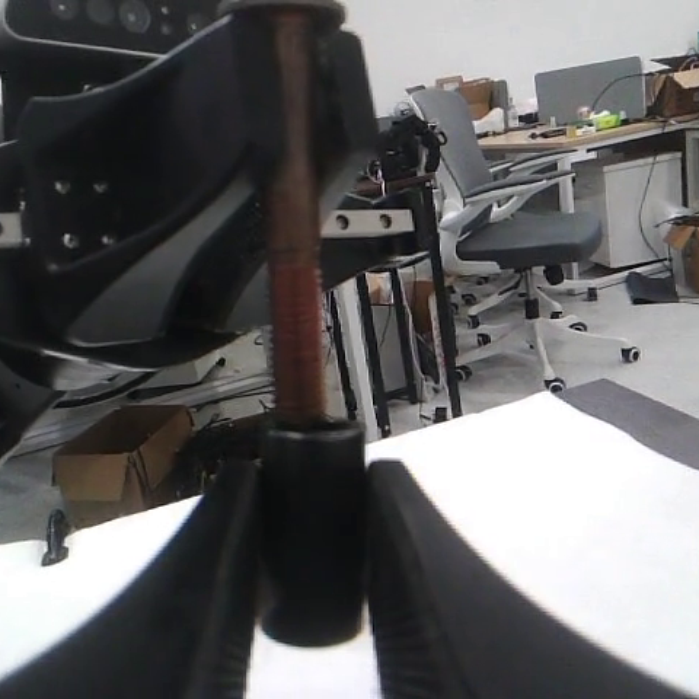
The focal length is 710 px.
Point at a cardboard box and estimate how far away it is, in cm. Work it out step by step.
Pixel: (111, 469)
Opposite edges: (57, 483), (184, 443)
Apparent size = √((184 - 57)² + (483 - 443)²) = 133 px
Actual size ≈ 38.4 cm
Distance from the camera = focal length × actual size / apparent size = 710 × 38.4 / 133 = 205.0 cm
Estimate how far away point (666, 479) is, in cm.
57.1
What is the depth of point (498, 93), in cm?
456.1
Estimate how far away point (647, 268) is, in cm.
349.4
